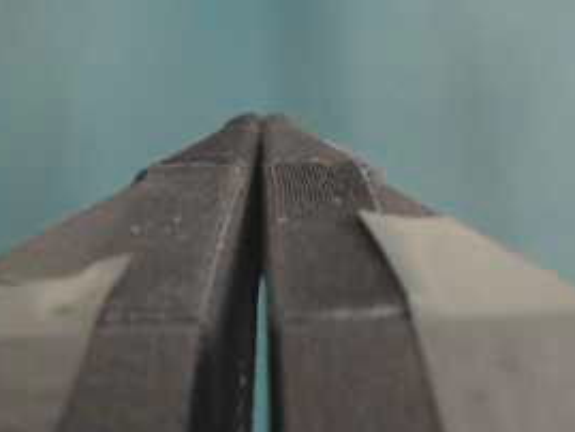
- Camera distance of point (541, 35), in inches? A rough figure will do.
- 22in
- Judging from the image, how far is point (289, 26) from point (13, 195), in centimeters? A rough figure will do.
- 14cm
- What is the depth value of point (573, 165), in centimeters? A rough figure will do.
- 50cm
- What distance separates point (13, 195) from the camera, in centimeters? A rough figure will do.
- 49cm
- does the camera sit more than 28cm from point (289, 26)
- yes
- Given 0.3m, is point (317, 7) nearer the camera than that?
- no
